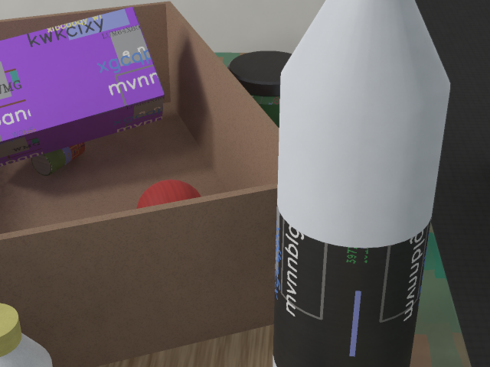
Looking at the spot at (90, 149) and the spot at (223, 270), the camera sits closer to the spot at (223, 270).
Looking through the camera, the spot at (472, 310) is about 190.0 centimetres away.
Of the spot at (230, 25) and the spot at (187, 241), the one sitting further away is the spot at (230, 25).
Between the spot at (326, 225) and the spot at (192, 307), the one lying at greater depth is the spot at (192, 307).
The segment joining the spot at (230, 25) and the spot at (192, 307) has a length of 56.3 centimetres.
